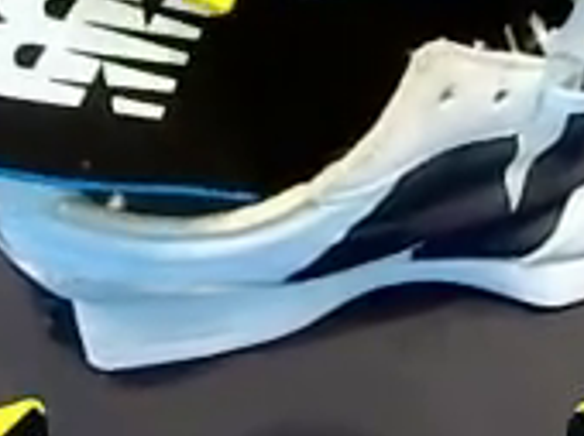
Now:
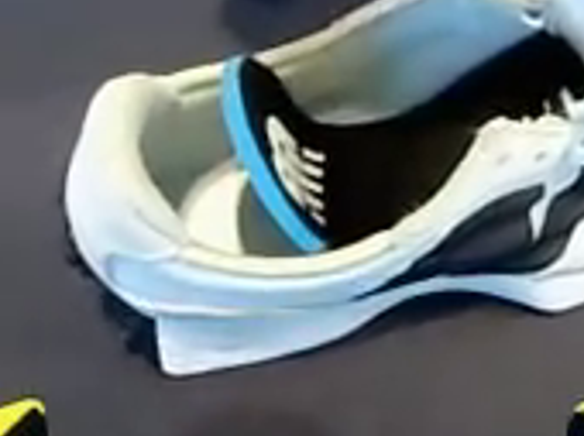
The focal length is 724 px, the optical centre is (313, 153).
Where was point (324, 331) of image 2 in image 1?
[272, 322]
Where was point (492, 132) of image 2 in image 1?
[431, 55]
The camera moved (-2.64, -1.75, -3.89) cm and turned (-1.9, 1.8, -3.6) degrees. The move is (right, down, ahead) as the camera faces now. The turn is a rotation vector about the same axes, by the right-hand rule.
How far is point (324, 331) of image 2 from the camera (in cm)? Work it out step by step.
Match in image 1: (272, 322)
Lens distortion: small
Corrected for the turn = (272, 322) rotated by (1.9, -1.8, 3.6) degrees = (240, 294)
Disparity in x = 240 - 324 = -84 px
Pixels from centre = 240 - 313 = -73 px
Depth = (focal length · move right - pixels from centre · move ahead) / disparity = (724 · (-2.64) - (-73) · (-3.89)) / (-84) = (-1911.36 - 283.97) / (-84) = -2195.33 / (-84) = 26.1 cm
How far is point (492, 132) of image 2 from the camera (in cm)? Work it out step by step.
Match in image 1: (431, 55)
Lens distortion: small
Corrected for the turn = (431, 55) rotated by (1.9, -1.8, 3.6) degrees = (415, 38)
Disparity in y = 38 - 132 = -94 px
Pixels from centre = 38 - 153 = -115 px
Depth = (focal length · move down - pixels from centre · move ahead) / disparity = (724 · (-1.75) - (-115) · (-3.89)) / (-94) = (-1267 - 447.35) / (-94) = -1714.35 / (-94) = 18.2 cm
